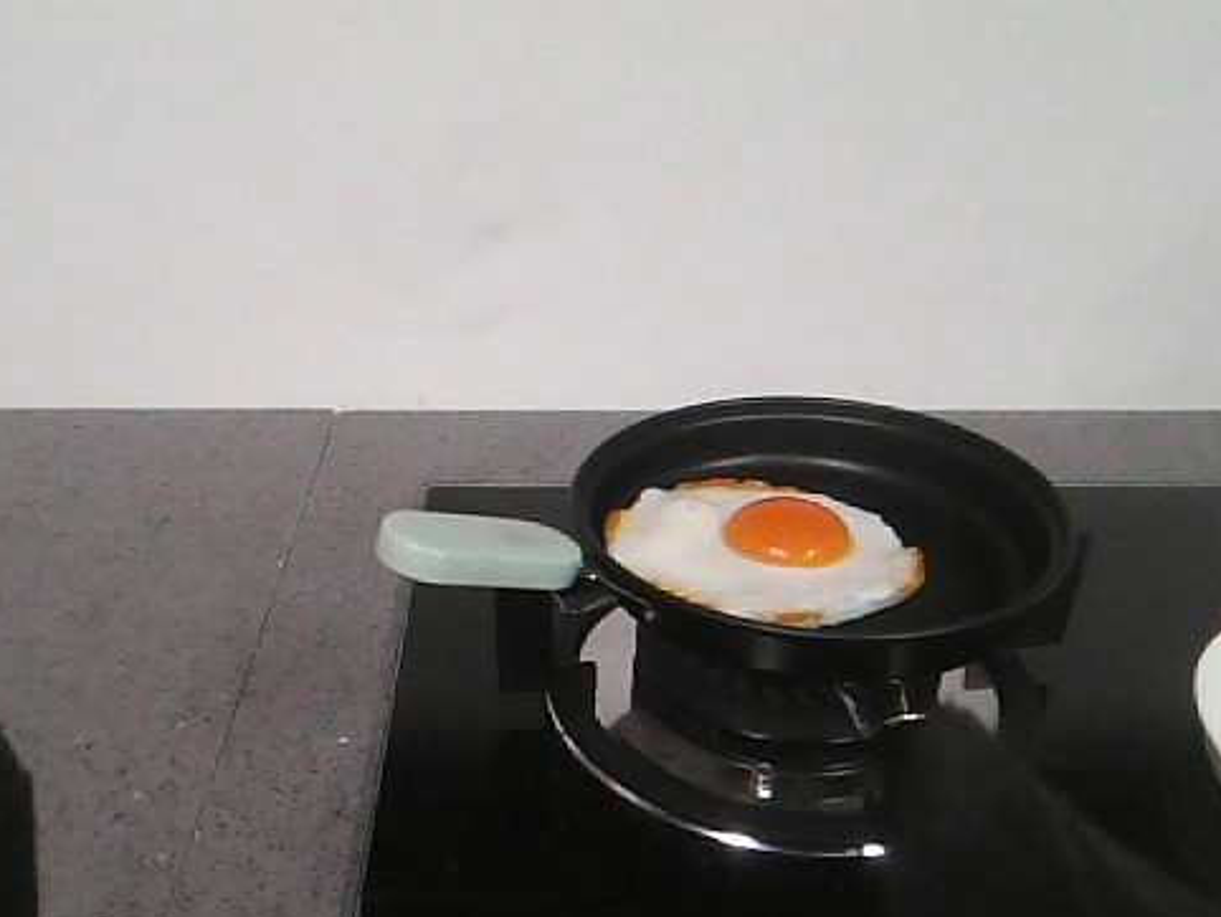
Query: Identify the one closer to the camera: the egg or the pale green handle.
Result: The pale green handle.
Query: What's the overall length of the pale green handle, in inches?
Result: 2.5 inches.
